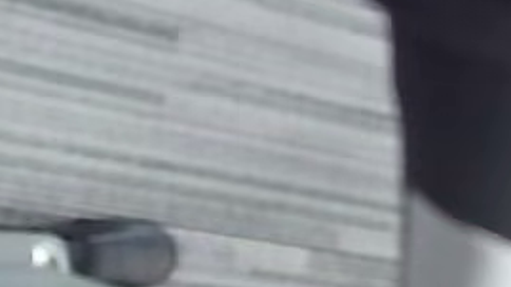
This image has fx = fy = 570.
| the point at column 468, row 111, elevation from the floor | 55 centimeters |
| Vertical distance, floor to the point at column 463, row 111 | 55 centimeters |
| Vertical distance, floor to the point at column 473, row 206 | 55 centimeters |
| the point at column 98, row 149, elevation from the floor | 0 centimeters |
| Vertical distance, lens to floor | 60 centimeters |
